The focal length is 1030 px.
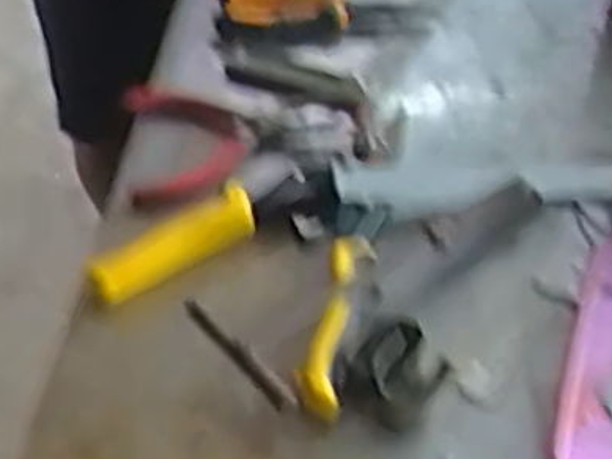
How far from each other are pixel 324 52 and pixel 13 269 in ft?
3.56

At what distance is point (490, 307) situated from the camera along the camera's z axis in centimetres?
57.3

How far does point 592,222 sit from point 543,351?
0.369 ft

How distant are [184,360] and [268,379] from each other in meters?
0.06

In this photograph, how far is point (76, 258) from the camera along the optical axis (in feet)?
5.38

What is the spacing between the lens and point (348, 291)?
1.807 feet

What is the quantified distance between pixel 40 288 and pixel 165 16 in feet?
2.75

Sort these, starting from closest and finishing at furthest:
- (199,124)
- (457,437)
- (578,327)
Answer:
(457,437) → (578,327) → (199,124)

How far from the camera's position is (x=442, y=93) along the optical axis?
748 millimetres

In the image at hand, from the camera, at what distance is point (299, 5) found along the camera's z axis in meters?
0.76

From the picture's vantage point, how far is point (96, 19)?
3.118ft

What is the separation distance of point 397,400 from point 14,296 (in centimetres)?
124.9

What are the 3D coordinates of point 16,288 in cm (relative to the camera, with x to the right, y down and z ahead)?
(-45.9, 9.4, 165.0)

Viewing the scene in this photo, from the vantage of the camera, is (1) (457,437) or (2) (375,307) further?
(2) (375,307)

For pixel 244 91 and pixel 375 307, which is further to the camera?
pixel 244 91

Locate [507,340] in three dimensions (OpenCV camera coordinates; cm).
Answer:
(10.8, 5.9, 55.0)

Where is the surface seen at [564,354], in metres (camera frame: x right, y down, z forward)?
(0.137, 0.066, 0.543)

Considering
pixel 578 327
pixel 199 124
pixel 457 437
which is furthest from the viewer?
pixel 199 124

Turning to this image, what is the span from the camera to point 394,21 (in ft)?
2.54

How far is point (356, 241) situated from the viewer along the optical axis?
57.7cm

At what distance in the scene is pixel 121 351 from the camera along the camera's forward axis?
1.728 ft

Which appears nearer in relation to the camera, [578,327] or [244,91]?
[578,327]

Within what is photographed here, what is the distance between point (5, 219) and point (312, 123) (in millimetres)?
1183
